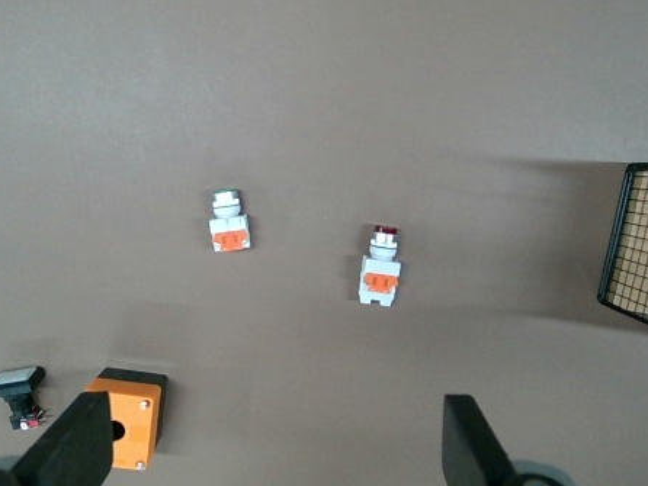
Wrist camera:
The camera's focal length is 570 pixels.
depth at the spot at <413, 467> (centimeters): 65.3
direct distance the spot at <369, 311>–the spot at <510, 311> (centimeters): 15.7
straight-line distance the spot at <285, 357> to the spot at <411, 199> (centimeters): 22.2
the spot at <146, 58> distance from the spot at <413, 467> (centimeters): 53.8
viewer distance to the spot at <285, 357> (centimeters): 62.7
